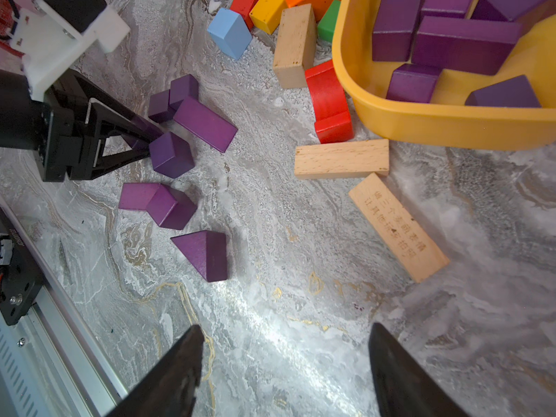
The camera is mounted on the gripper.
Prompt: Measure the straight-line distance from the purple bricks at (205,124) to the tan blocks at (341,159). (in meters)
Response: Just about 0.148 meters.

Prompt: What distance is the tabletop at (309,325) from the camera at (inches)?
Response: The tabletop at (309,325) sits about 7.4 inches away.

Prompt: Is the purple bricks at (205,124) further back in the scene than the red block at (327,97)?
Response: Yep

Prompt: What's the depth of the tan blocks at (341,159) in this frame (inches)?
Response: The camera is 7.4 inches from the tan blocks at (341,159).

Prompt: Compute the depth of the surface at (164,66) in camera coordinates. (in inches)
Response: The surface at (164,66) sits about 12.3 inches away.

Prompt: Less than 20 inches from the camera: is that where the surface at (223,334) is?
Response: Yep

